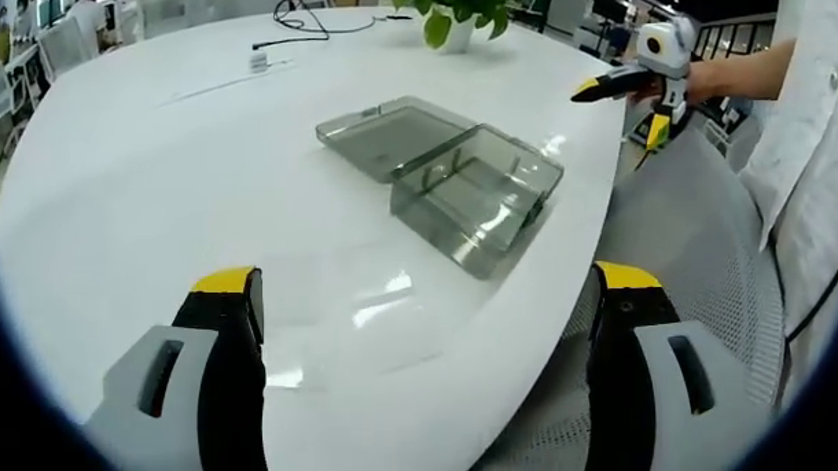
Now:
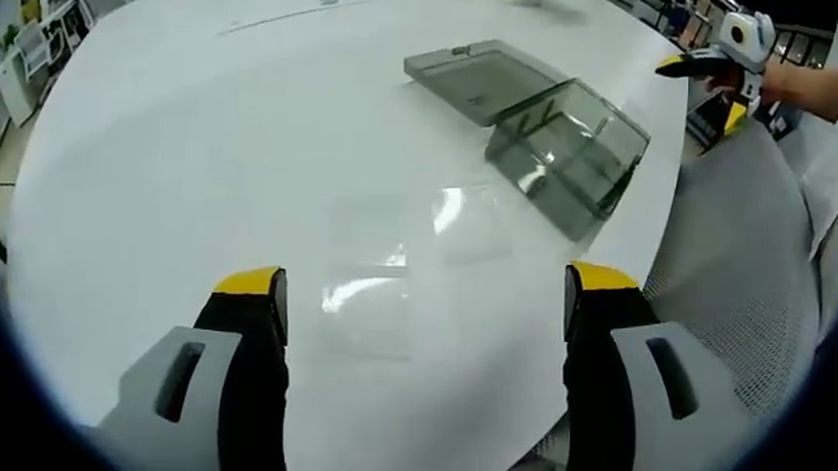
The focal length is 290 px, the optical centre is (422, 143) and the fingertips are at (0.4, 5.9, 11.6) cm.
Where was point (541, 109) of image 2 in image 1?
[449, 158]
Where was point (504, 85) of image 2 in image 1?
[410, 141]
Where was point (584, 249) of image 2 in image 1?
[496, 287]
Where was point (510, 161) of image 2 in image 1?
[415, 212]
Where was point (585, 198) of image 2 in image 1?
[495, 238]
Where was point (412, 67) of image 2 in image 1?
[323, 134]
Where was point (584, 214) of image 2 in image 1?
[495, 254]
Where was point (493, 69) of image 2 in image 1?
[406, 124]
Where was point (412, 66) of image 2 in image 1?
[323, 132]
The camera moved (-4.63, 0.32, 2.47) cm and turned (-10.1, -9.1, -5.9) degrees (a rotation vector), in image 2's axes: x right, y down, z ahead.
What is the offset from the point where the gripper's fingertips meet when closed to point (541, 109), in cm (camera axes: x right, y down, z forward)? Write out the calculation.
In image 1: (449, 158)
Lens distortion: too large to triangulate
Estimated depth: about 28.4 cm
Right of the camera: about 12.5 cm
Down from the camera: about -3.6 cm
Offset = (right, down, depth) - fingertips = (12.5, -3.6, 28.4) - (0.4, 5.9, 11.6) = (12.1, -9.5, 16.8) cm
Between the fingers? no
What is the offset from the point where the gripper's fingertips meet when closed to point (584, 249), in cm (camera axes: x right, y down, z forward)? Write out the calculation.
In image 1: (496, 287)
Lens distortion: too large to triangulate
Estimated depth: about 19.9 cm
Right of the camera: about 13.2 cm
Down from the camera: about 8.7 cm
Offset = (right, down, depth) - fingertips = (13.2, 8.7, 19.9) - (0.4, 5.9, 11.6) = (12.8, 2.8, 8.3) cm
Between the fingers? no
